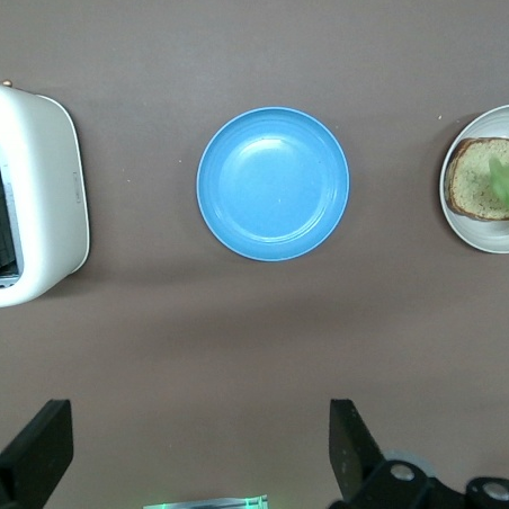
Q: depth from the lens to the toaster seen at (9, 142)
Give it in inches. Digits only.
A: 16.2
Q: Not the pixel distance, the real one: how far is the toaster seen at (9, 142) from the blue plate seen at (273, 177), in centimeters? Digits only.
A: 31.6
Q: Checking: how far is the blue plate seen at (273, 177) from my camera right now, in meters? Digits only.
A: 0.581
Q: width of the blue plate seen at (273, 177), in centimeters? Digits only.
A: 19.8
